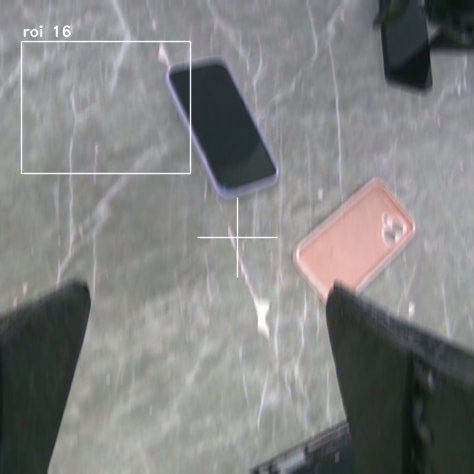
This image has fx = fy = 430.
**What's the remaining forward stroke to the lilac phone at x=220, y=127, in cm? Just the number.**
28.7

